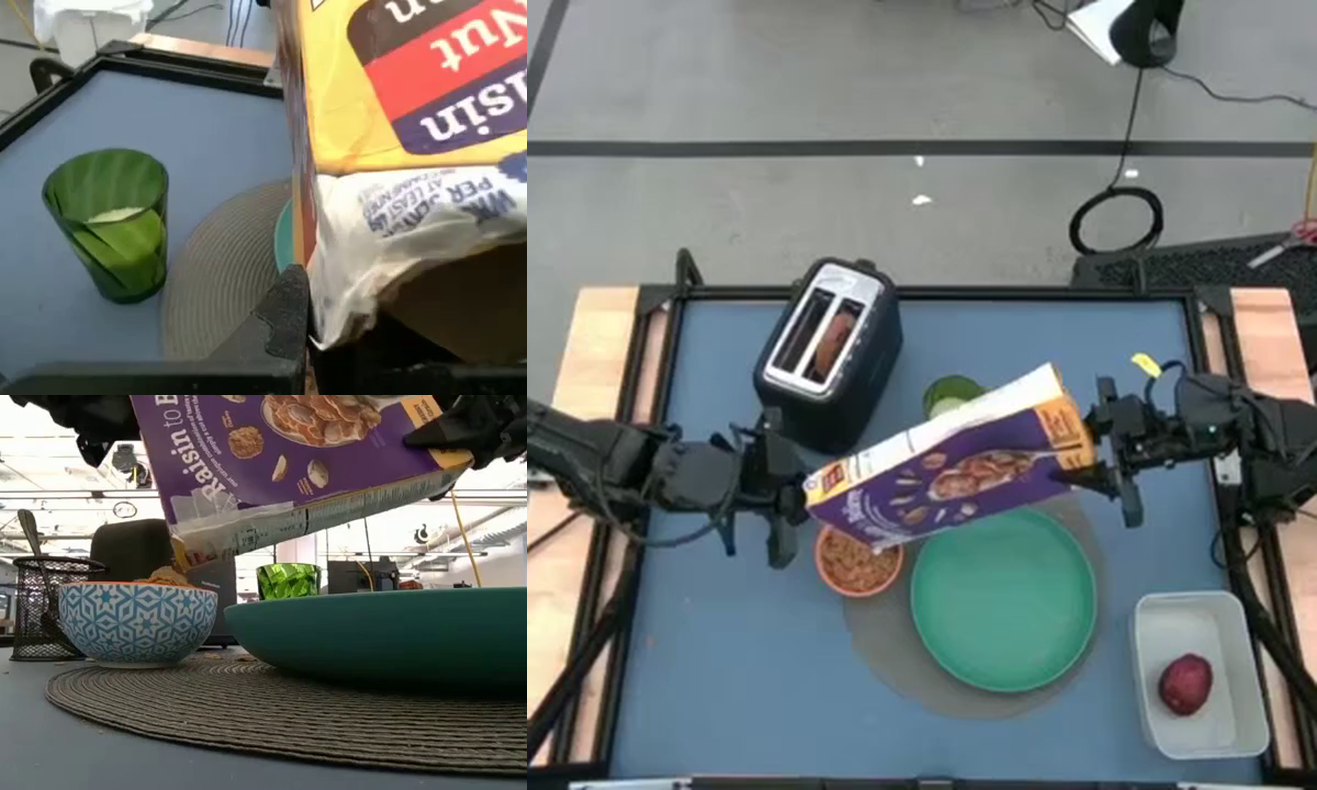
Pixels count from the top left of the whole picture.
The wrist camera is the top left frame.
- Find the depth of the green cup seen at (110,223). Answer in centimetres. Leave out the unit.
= 27.4
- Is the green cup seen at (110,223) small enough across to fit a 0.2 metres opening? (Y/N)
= Y
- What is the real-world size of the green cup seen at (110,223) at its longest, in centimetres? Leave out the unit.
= 12.9
